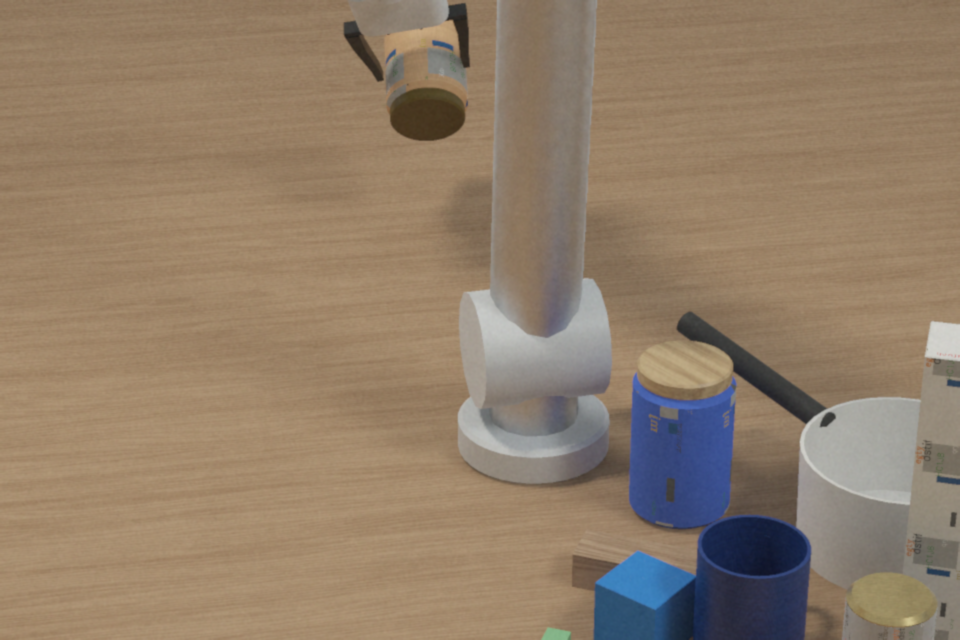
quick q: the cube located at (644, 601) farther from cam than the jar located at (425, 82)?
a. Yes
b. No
b
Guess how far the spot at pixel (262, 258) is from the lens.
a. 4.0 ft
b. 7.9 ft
b
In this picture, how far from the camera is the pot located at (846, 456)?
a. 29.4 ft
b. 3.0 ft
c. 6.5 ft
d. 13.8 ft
c
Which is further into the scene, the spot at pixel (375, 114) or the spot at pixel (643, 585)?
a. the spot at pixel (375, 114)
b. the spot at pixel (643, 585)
a
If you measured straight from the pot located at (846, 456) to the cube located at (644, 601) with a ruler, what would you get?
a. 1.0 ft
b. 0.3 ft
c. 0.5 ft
a
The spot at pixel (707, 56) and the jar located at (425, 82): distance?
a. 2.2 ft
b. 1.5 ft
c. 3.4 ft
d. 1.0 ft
a
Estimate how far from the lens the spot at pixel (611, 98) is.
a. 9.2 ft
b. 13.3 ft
a
